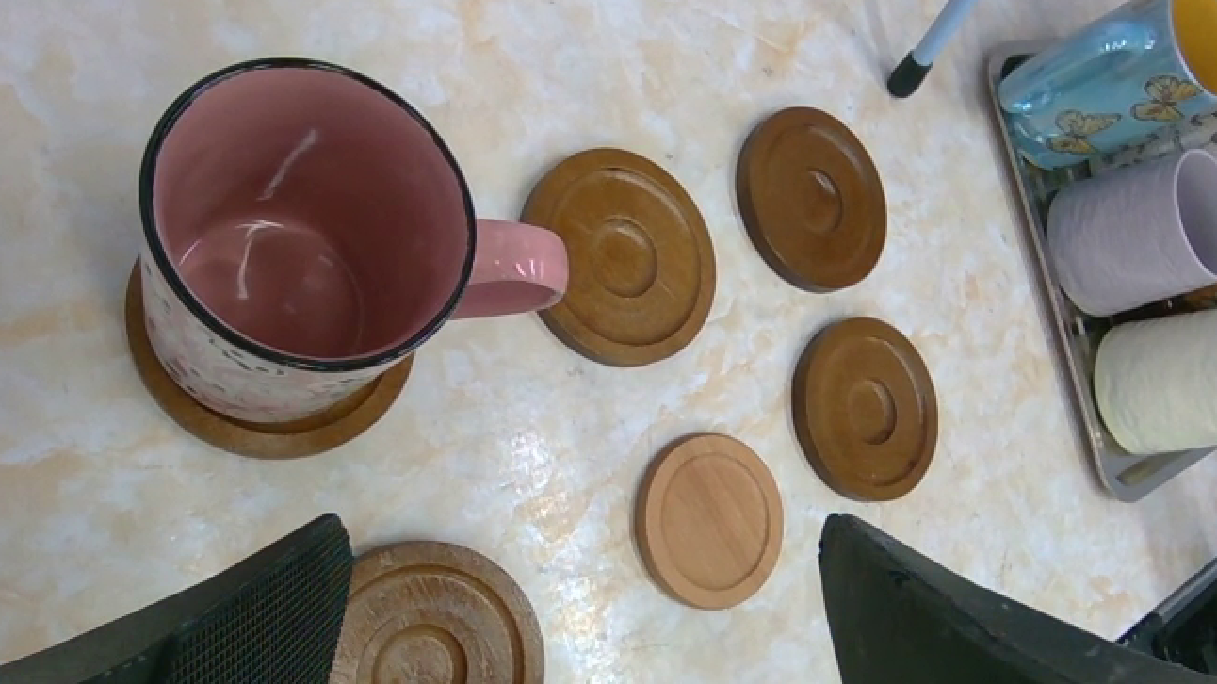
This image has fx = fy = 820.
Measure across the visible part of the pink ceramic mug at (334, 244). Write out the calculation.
Actual size ≈ 8.7 cm
Edges: (251, 62), (390, 366)
Size in pixels = √((390 - 251)² + (366 - 62)²) = 334 px
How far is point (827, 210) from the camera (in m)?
0.481
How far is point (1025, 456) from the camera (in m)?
0.557
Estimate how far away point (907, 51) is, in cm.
54.3
